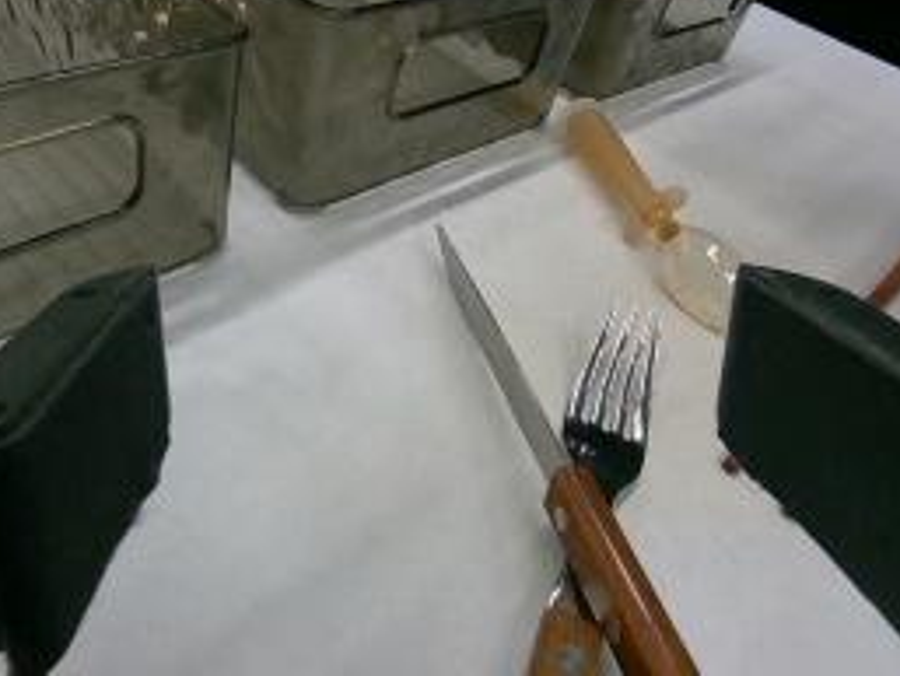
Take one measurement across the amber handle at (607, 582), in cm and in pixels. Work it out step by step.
Real span ≈ 1.3 cm
Endpoints: (586, 593), (640, 566)
Span in the image = sqrt((640 - 586)^2 + (593 - 566)^2) = 60 px
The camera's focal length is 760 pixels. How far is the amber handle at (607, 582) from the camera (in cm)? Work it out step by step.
Depth = focal length * real span / span in the image = 760 * 1.3 / 60 = 16.5 cm
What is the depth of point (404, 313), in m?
0.242
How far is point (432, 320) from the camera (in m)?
0.241
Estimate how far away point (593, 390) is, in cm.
23.0
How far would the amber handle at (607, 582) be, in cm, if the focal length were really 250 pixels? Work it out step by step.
Depth = focal length * real span / span in the image = 250 * 1.3 / 60 = 5.4 cm
